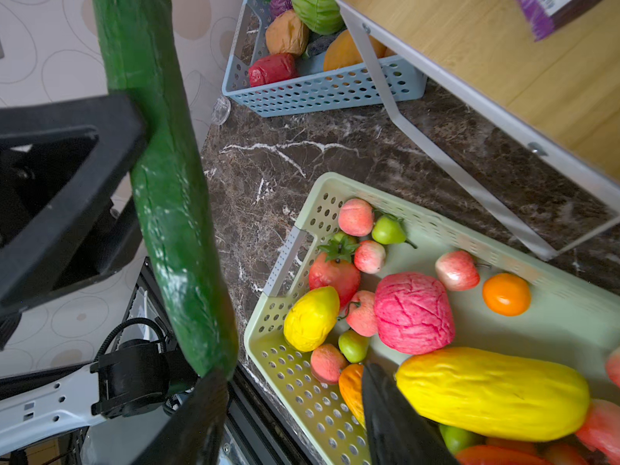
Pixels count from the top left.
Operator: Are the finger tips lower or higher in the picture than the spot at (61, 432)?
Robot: Higher
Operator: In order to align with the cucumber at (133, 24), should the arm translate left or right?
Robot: Left
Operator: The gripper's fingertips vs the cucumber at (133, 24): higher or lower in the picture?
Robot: Lower
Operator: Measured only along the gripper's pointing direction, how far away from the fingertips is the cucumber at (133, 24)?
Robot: 50 millimeters
